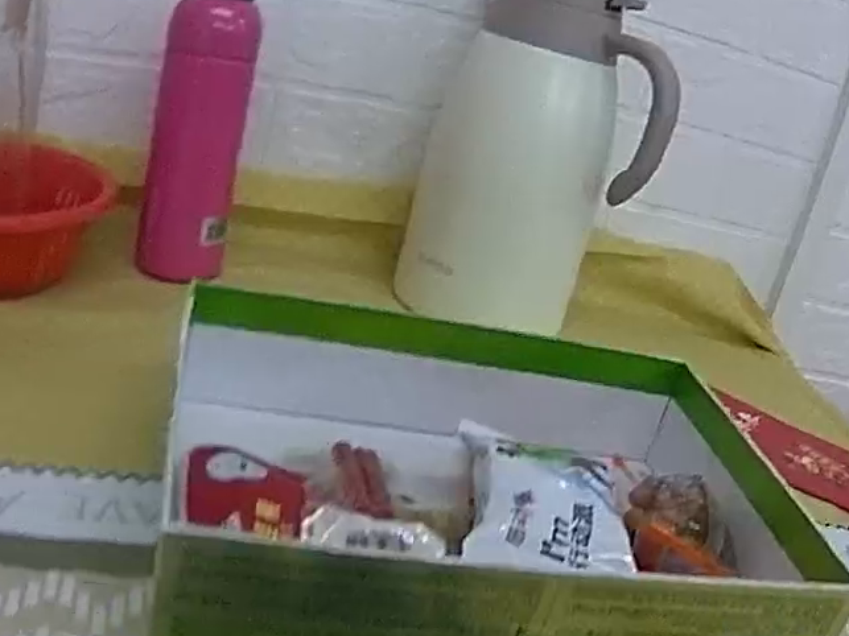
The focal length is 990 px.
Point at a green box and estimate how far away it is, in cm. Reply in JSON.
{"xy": [277, 379], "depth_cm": 51.3}
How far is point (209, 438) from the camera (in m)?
0.487
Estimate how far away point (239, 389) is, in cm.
51.3
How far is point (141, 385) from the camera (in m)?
0.517
